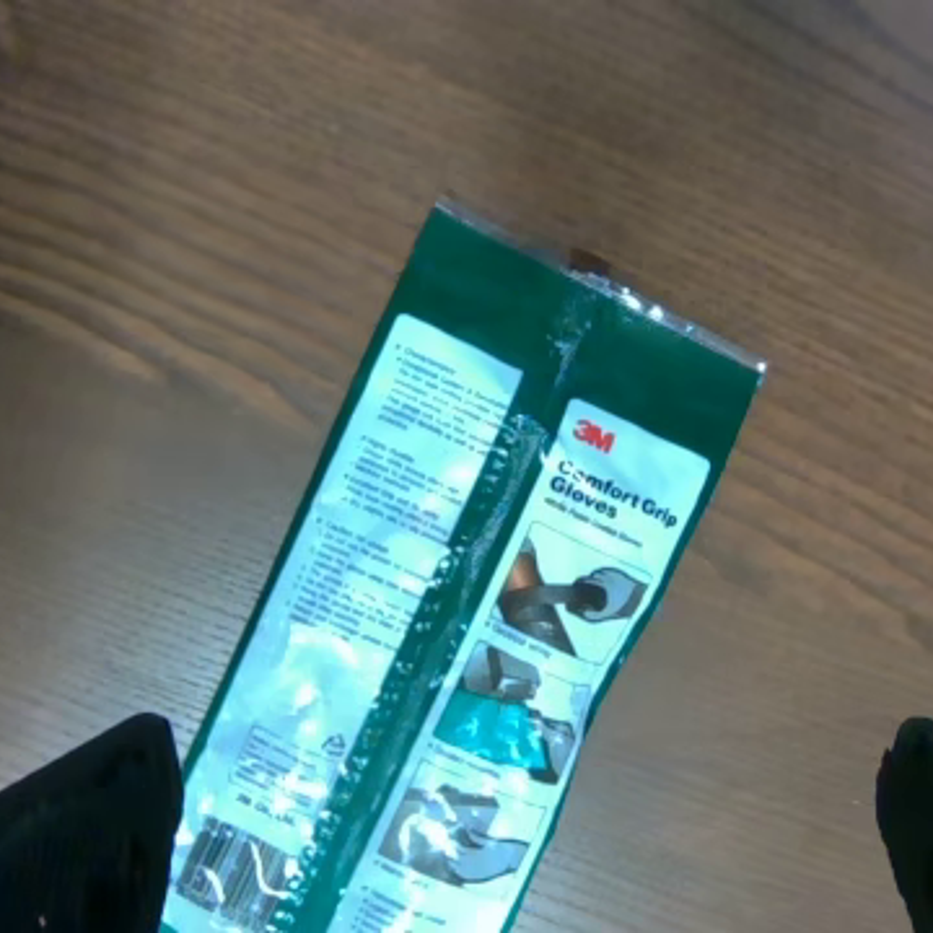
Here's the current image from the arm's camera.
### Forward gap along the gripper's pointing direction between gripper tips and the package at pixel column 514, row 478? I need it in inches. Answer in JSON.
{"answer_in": 8.0}

